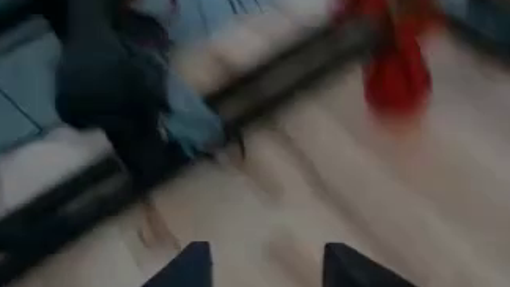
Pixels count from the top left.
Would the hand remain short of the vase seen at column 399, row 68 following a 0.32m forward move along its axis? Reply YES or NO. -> YES
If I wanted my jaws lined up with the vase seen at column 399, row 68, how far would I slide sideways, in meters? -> right 0.162m
